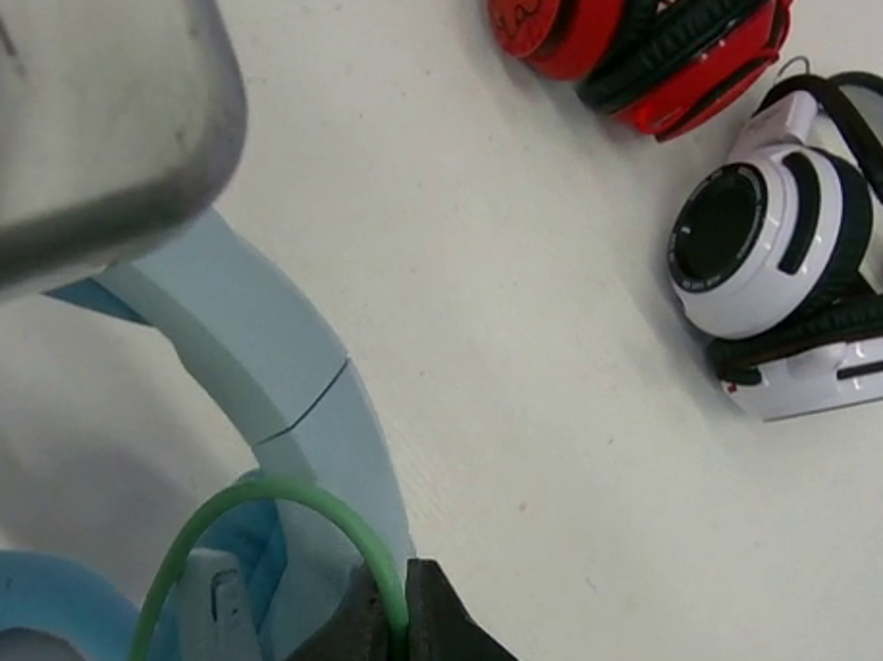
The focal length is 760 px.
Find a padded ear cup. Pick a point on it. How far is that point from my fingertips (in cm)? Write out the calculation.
Where the fingertips would meet: at (392, 566), depth ≈ 14.9 cm
Padded ear cup: at (712, 6), depth ≈ 33.2 cm
Forward = object depth − fingertip depth = 33.2 − 14.9 = 18.3 cm
Right of the fingertips ≈ 13.9 cm
Down from the fingertips ≈ -21.8 cm
Distance = √(forward² + right² + down²) = √(18.3² + 13.9² + (-21.8)²) = 31.7 cm
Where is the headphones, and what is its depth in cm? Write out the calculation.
Position in the image: (660, 70)
Edge pixels: (525, 59), (775, 59)
Size in the image = 775 − 525 = 250 px
Real size ≈ 12.2 cm
Depth = focal length × real size ÷ size in the image = 760 × 12.2 ÷ 250 = 37.1 cm
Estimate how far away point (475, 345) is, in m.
0.40
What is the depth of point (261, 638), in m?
0.17
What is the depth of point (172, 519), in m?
0.36
